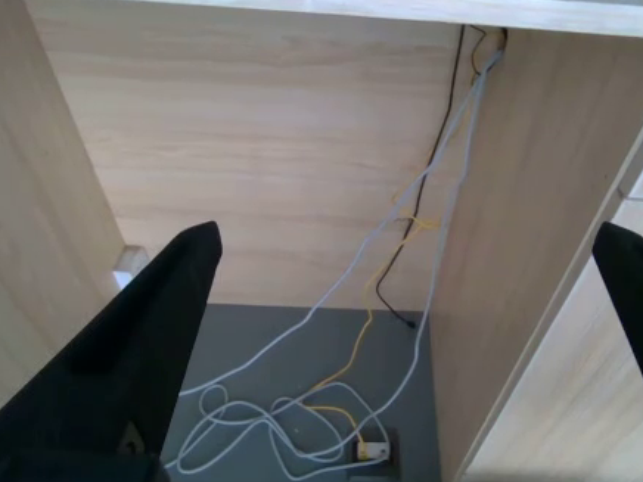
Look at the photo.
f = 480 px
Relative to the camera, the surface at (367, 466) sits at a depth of 98.2 cm.
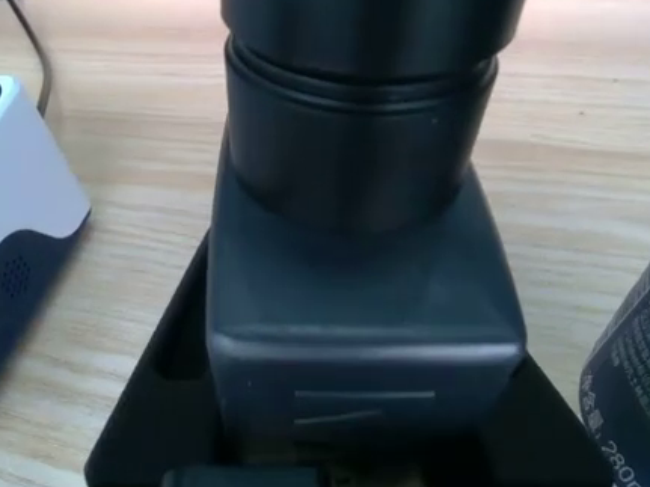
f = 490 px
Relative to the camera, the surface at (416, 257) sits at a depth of 6.9 cm.
